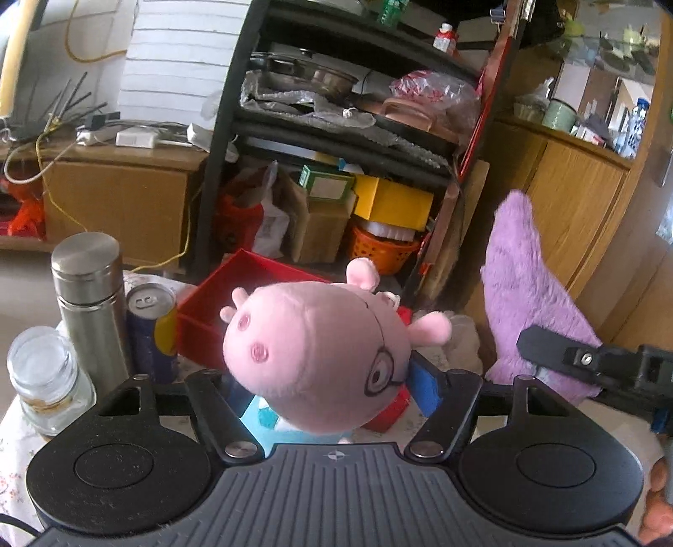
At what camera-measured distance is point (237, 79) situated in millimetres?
488

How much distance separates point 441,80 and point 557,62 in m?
0.75

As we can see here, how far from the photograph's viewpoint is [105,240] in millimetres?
199

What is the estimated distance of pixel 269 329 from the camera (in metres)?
0.09

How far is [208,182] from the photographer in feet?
1.97

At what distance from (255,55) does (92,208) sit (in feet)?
1.64

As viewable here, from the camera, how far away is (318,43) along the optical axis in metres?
0.72

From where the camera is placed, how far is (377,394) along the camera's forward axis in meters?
0.10

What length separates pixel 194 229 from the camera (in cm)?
69.5

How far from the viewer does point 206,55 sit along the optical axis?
0.67 m

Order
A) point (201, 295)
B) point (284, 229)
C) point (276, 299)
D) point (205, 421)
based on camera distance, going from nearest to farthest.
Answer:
1. point (205, 421)
2. point (276, 299)
3. point (201, 295)
4. point (284, 229)

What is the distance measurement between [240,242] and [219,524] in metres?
0.80

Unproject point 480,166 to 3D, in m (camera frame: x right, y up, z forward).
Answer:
(0.358, 0.290, 0.678)

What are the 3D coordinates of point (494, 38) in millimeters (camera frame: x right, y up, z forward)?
(423, 655, 566)

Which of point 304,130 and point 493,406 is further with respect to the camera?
point 304,130

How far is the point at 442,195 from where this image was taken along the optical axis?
79.4 centimetres

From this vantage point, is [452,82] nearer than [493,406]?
No

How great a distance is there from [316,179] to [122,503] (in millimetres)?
796

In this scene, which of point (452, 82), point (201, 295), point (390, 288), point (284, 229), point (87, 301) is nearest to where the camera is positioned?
point (87, 301)

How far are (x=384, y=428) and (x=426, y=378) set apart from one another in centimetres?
28.0

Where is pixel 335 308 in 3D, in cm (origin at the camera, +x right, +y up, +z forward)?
(0.0, -0.7, 9.5)

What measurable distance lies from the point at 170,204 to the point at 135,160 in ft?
0.44
